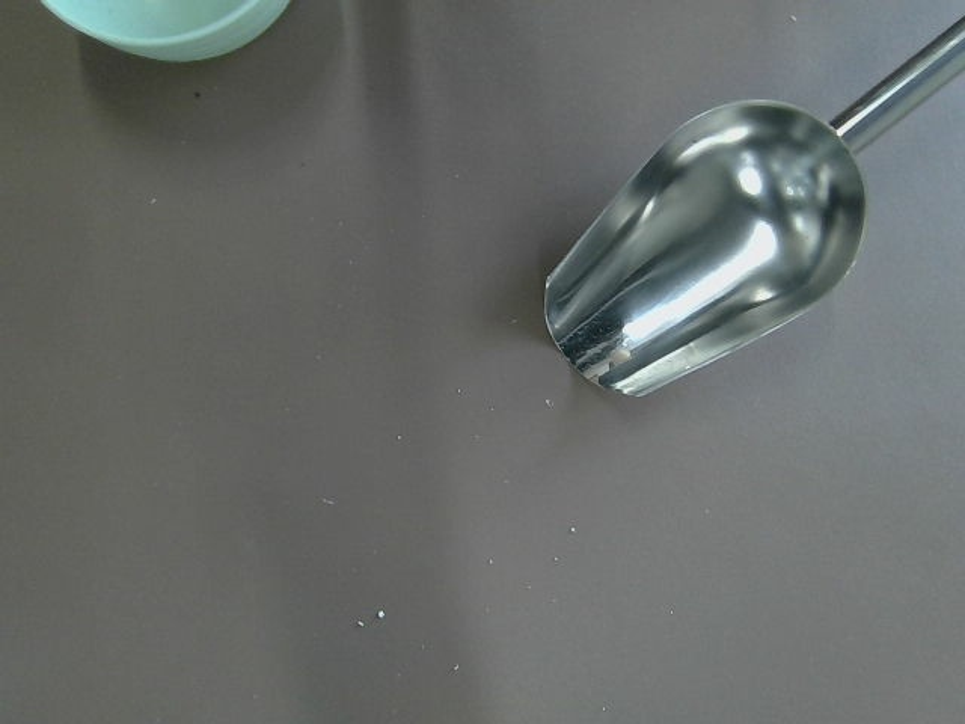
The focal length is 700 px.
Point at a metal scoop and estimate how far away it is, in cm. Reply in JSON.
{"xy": [732, 233], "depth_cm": 31.4}
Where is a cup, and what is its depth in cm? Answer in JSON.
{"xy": [145, 23], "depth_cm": 33.7}
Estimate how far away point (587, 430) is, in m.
0.340
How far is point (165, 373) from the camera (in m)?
0.348
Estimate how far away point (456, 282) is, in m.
0.345
